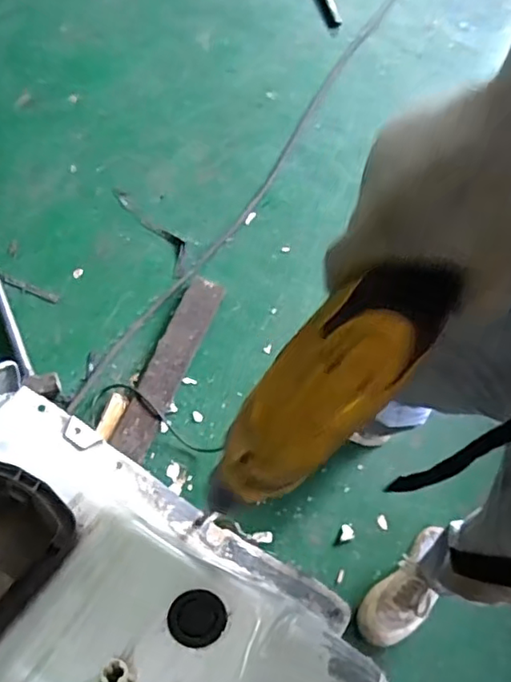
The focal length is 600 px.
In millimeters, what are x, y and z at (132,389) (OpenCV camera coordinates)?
(-253, 101, 1222)

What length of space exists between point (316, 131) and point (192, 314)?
61.5 cm

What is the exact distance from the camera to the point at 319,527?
1.178 m

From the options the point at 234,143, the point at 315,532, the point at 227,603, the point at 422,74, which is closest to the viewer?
the point at 227,603

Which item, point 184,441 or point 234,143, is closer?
point 184,441

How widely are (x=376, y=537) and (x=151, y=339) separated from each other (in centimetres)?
61.2

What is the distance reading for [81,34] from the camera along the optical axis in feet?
5.722

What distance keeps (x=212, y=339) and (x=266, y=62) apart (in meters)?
0.829

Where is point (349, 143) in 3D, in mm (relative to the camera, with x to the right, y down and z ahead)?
(232, -484, 1606)

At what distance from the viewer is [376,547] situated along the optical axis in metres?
1.173

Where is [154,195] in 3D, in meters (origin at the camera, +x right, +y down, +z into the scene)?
(-0.236, -0.330, 1.446)

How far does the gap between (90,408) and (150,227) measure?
45.7cm

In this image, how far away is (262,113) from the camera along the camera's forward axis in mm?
1623

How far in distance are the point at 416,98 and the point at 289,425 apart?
1634 millimetres

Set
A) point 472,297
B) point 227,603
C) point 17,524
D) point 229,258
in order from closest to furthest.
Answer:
point 472,297, point 227,603, point 17,524, point 229,258

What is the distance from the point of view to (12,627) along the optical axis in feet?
1.053

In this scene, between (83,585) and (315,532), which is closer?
(83,585)

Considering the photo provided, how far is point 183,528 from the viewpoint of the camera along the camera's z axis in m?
0.457

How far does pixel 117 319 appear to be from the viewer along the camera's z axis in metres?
1.298

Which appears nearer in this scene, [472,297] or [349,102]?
[472,297]

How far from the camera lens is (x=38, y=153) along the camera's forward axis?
156.1 centimetres

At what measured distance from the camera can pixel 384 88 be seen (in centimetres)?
172.1

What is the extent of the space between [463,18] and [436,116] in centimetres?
36.3
